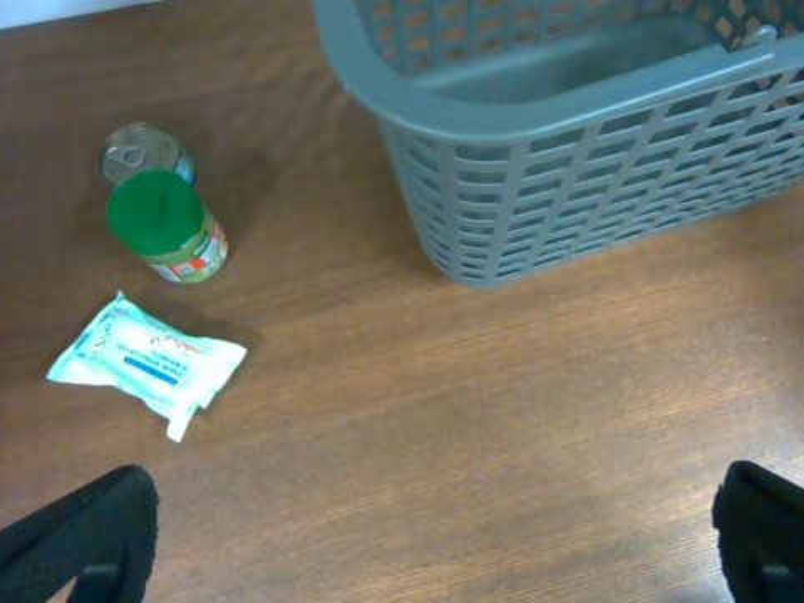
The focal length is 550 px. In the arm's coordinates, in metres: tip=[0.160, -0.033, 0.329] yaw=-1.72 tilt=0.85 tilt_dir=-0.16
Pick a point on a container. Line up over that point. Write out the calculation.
Container: pixel (161, 220)
Going straight down, the gripper lands at: (446, 521)
Gap right in the image ≈ -0.222 m
Gap up in the image ≈ 0.210 m
Image right, in the arm's axes = (cos(yaw), sin(yaw)) = (cos(-1.72), sin(-1.72)) = (-0.149, -0.989)
Image up, in the arm's axes = (-sin(yaw), cos(yaw)) = (0.989, -0.149)
Move = gap right × image right + gap up × image up = -0.222 × (-0.149, -0.989) + 0.210 × (0.989, -0.149) = (0.241, 0.188) m
New position = tip + move = (0.160, -0.033) + (0.241, 0.188) = (0.401, 0.155) m
Distance to move = √(0.241² + 0.188²) = 0.306 m
Lined up to begin with (within 0.02 m)? 0.306 ≥ 0.02, so no
